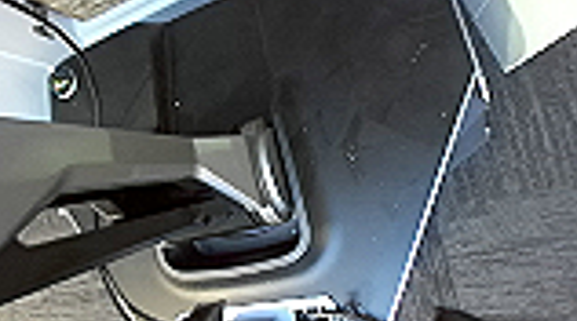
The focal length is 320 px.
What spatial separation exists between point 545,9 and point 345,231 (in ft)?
1.181

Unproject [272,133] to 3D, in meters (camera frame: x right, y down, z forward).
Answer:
(-0.019, -0.032, 0.372)

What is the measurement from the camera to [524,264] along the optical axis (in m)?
0.587

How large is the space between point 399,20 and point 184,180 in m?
0.316

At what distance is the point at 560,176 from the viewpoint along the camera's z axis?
575 mm

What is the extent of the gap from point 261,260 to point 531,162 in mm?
518

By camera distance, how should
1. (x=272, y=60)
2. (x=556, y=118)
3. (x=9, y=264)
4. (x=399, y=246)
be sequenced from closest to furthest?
1. (x=9, y=264)
2. (x=399, y=246)
3. (x=272, y=60)
4. (x=556, y=118)

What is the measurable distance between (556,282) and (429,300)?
212 millimetres

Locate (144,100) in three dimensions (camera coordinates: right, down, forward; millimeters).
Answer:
(-225, -94, 489)

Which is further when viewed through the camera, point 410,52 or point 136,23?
point 136,23

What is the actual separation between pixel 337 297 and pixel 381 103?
0.234 metres

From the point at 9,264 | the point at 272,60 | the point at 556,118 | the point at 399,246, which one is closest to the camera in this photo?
the point at 9,264

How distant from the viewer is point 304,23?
0.427m

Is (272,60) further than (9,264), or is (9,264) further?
(272,60)

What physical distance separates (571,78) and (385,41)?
0.411 meters

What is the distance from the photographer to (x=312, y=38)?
42.1 centimetres

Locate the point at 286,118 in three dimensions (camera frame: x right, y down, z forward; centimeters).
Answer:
(-0.3, -5.4, 41.6)

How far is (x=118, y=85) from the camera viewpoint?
50.8 centimetres

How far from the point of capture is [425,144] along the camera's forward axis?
1.200 ft

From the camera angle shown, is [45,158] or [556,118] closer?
[45,158]

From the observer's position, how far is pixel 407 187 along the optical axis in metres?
0.366

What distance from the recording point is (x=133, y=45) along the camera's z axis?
1.671ft

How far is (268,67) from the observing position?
465 mm
